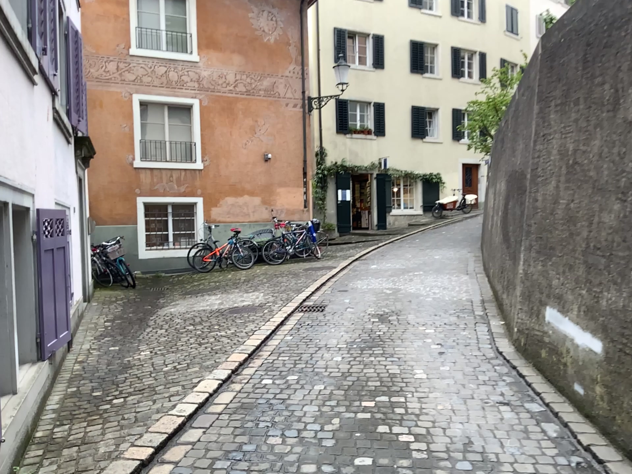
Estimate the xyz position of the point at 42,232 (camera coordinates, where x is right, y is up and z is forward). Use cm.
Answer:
(-193, 4, 376)

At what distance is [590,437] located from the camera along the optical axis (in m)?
3.04

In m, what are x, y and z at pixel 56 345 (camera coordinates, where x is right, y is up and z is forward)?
(-1.93, -0.82, 3.98)

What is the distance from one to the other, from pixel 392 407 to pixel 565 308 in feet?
4.91

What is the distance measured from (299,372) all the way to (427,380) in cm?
102

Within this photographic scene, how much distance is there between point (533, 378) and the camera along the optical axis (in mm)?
4008

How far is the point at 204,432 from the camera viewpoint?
3.18 meters

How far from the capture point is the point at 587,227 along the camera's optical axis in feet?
11.8

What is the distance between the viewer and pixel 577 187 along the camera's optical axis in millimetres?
3803

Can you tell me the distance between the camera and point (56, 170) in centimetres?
447

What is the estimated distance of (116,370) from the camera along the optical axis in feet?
14.9

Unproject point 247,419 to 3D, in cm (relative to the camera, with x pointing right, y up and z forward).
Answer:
(-41, -117, 337)

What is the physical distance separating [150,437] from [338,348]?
2.21 metres

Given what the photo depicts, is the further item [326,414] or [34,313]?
[34,313]

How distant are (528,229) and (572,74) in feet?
4.76

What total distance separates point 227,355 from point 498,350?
8.01 feet

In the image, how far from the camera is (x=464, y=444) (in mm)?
2984

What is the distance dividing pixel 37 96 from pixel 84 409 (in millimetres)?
2255

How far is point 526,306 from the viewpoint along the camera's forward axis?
4719 mm
